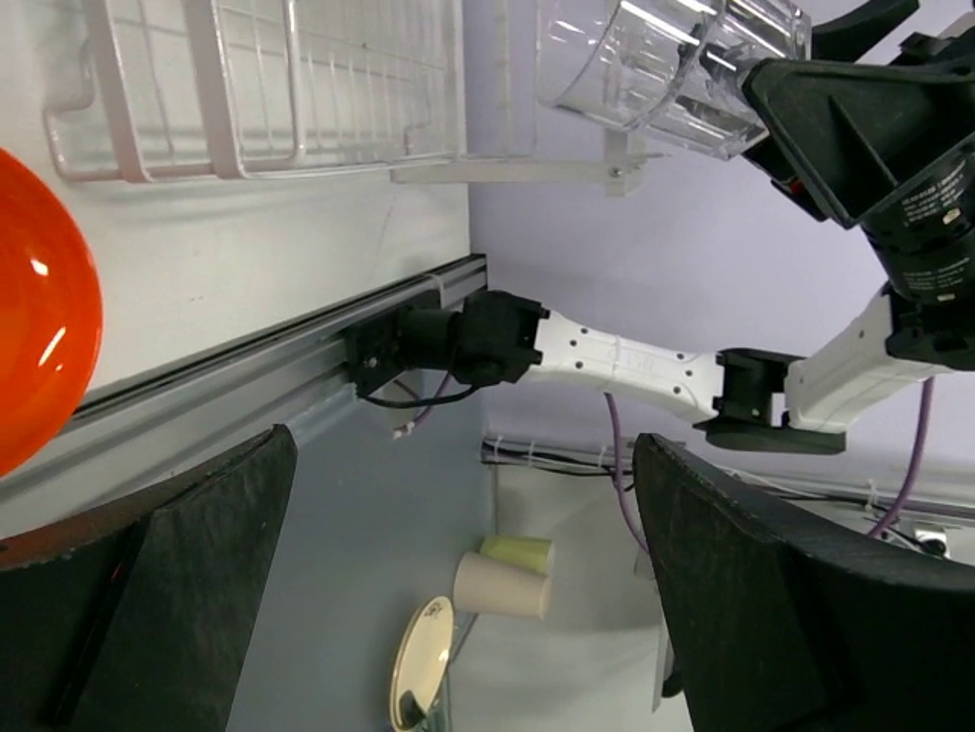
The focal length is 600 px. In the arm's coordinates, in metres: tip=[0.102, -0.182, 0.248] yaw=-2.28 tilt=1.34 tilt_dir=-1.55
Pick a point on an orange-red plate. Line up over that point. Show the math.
Orange-red plate: at (49, 281)
Going straight down, the gripper lands: left of the image
Error right in the image ~ 0.065 m
Error up in the image ~ 0.035 m
Image right, in the arm's axes = (cos(yaw), sin(yaw)) = (cos(-2.28), sin(-2.28)) = (-0.651, -0.759)
Image up, in the arm's axes = (-sin(yaw), cos(yaw)) = (0.759, -0.651)
Move = error right * image right + error up * image up = 0.065 * (-0.651, -0.759) + 0.035 * (0.759, -0.651) = (-0.016, -0.072) m
Target = tip + move = (0.102, -0.182) + (-0.016, -0.072) = (0.086, -0.254) m
Distance to move = sqrt((-0.016)**2 + (-0.072)**2) = 0.074 m
Already lined up (within 0.02 m)? 0.074 >= 0.02, so no
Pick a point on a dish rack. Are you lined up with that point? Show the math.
Dish rack: at (185, 113)
Going straight down, the gripper lands: left of the image
Error right in the image ~ 0.163 m
Error up in the image ~ 0.132 m
Image right, in the arm's axes = (cos(yaw), sin(yaw)) = (cos(-2.28), sin(-2.28)) = (-0.651, -0.759)
Image up, in the arm's axes = (-sin(yaw), cos(yaw)) = (0.759, -0.651)
Move = error right * image right + error up * image up = 0.163 * (-0.651, -0.759) + 0.132 * (0.759, -0.651) = (-0.006, -0.210) m
Target = tip + move = (0.102, -0.182) + (-0.006, -0.210) = (0.096, -0.392) m
Distance to move = sqrt((-0.006)**2 + (-0.210)**2) = 0.210 m
Lined up (within 0.02 m)? 0.210 >= 0.02, so no
